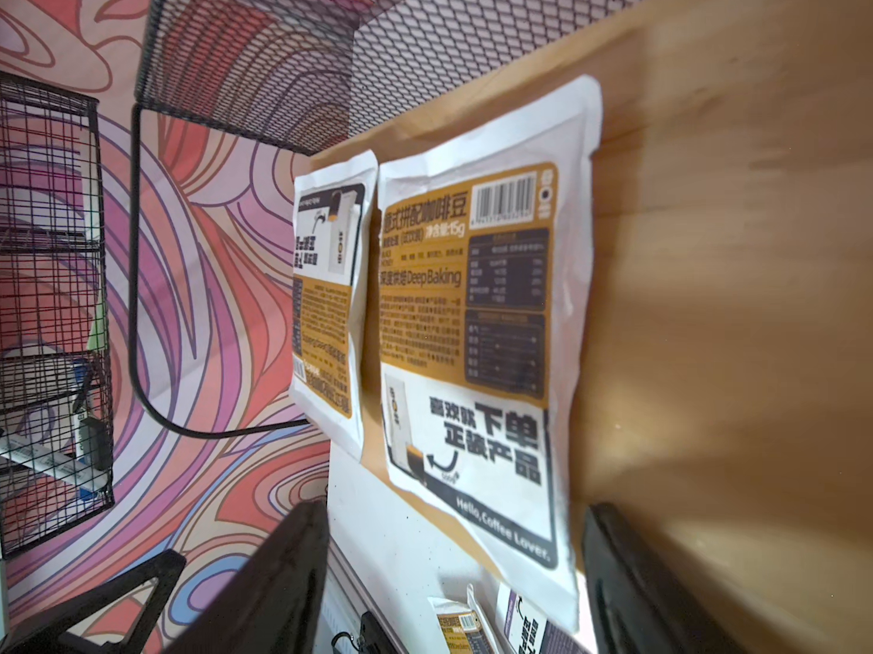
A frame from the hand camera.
Lining the jaws up with the bag at (x=486, y=254) requires a translation of 1 centimeter right and 5 centimeters up.
Along where the gripper points, the separation between its tips and the bag at (x=486, y=254) is 4 centimeters.
